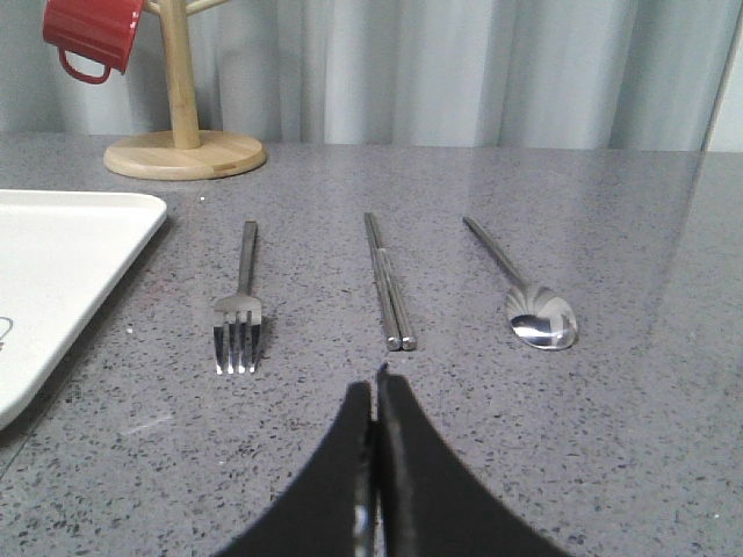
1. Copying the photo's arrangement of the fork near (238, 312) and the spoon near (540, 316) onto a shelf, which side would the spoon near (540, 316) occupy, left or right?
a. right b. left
a. right
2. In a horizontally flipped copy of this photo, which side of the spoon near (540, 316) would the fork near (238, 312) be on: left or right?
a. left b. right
b. right
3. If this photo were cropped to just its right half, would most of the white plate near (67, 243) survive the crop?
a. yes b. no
b. no
